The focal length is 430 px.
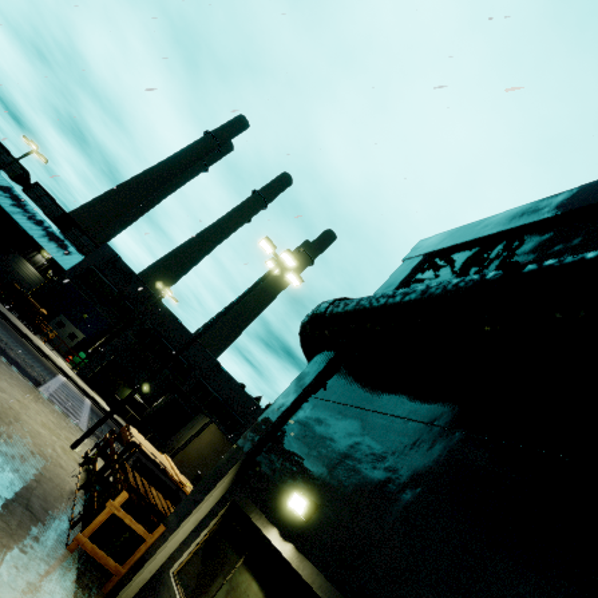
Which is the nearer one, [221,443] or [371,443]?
[371,443]

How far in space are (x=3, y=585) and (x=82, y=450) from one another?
10706mm

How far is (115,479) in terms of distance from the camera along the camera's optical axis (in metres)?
9.51

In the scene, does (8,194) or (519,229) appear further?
(8,194)

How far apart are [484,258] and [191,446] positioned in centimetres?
1662

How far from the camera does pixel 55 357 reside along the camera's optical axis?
115 feet

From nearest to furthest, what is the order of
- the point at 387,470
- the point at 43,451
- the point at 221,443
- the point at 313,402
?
the point at 387,470
the point at 313,402
the point at 43,451
the point at 221,443

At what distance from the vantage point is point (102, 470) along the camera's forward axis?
12.0 metres

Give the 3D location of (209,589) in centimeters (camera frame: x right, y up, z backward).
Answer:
(-132, -443, -676)

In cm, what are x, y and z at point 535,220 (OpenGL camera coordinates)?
(486, 161, -828)

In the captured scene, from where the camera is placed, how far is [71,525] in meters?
9.05

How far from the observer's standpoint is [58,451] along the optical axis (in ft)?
42.7

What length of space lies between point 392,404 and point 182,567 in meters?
4.69

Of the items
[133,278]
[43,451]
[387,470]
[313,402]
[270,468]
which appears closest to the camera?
[387,470]

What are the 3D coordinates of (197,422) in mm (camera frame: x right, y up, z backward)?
(-4958, -6197, -22262)

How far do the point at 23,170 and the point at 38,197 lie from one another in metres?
3.33

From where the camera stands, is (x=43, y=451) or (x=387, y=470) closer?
(x=387, y=470)

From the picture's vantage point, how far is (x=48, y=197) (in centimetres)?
5378

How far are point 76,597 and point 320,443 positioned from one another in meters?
4.52

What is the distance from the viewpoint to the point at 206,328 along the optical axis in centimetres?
1654

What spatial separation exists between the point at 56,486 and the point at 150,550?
3410 millimetres

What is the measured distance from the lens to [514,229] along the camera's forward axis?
877 centimetres

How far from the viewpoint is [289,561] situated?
18.9 ft
